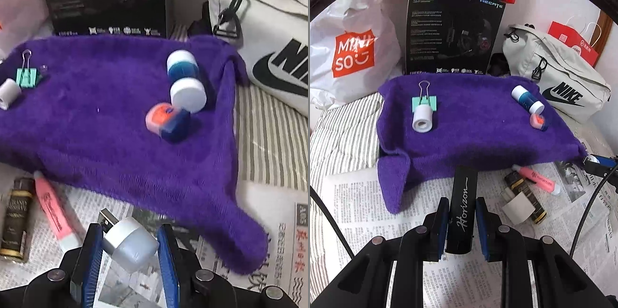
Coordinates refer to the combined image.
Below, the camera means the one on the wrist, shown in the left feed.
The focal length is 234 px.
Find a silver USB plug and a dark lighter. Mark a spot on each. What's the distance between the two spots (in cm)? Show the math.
Silver USB plug: pixel (130, 244), depth: about 10.7 cm
Dark lighter: pixel (18, 219), depth: about 18.4 cm
Offset in the image plane: about 9.7 cm
Depth offset = 18.4 - 10.7 = 7.7 cm
Straight-line distance = sqrt(offset in the image plane^2 + depth offset^2) = sqrt(9.7^2 + 7.7^2) = 12.4 cm
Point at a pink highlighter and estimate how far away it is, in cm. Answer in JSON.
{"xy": [54, 215], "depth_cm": 18.2}
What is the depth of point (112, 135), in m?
0.228
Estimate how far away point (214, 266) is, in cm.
15.5
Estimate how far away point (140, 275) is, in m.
0.160
